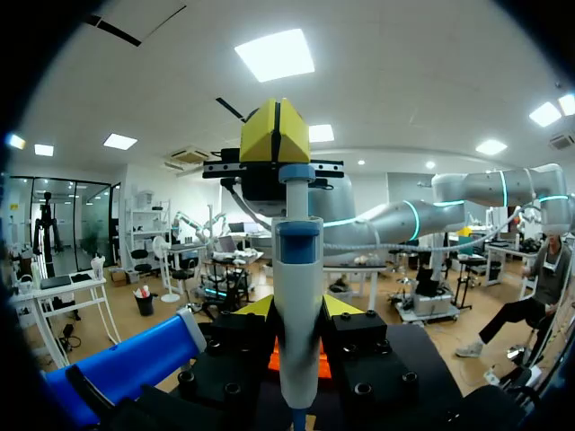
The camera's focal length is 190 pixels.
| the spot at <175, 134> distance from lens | 2.4 m |
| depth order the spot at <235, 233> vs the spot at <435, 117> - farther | The spot at <235, 233> |
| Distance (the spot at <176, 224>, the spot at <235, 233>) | 3.4 m |
